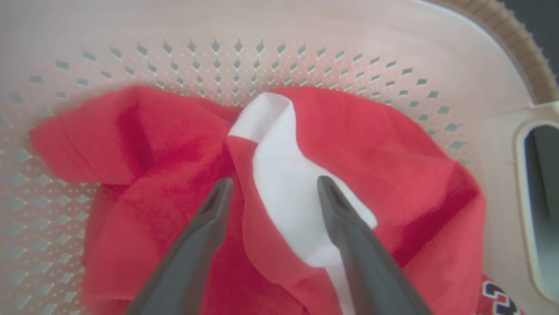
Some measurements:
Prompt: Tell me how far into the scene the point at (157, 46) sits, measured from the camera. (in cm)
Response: Roughly 13.1 centimetres.

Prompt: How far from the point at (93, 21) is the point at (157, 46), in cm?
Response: Roughly 3.4 centimetres.

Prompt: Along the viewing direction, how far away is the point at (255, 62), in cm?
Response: Roughly 16.0 centimetres.

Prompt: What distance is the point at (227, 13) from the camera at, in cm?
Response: Roughly 11.7 centimetres.

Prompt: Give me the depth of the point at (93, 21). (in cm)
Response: Roughly 10.4 centimetres.

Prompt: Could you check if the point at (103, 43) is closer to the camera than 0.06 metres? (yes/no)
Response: No.

